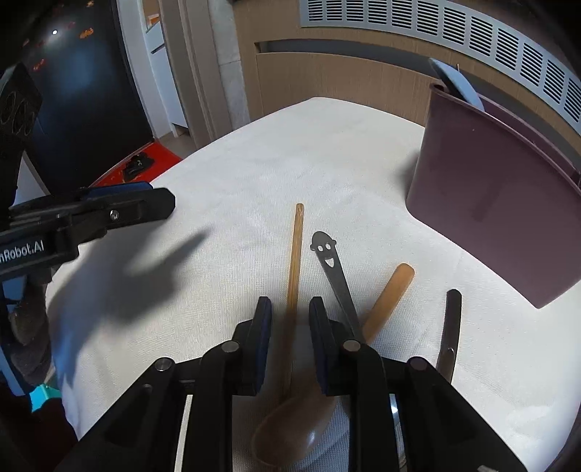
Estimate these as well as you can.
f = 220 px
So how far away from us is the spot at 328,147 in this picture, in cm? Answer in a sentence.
The image puts the spot at 328,147 at a depth of 22.7 cm.
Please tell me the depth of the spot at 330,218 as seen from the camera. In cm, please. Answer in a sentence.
The spot at 330,218 appears at a camera distance of 16.7 cm.
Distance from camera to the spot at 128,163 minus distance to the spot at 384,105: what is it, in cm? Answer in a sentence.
Along the optical axis, the spot at 128,163 is offset behind the spot at 384,105 by 91.2 cm.
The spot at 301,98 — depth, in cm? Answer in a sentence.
Looking through the camera, the spot at 301,98 is about 38.4 cm away.
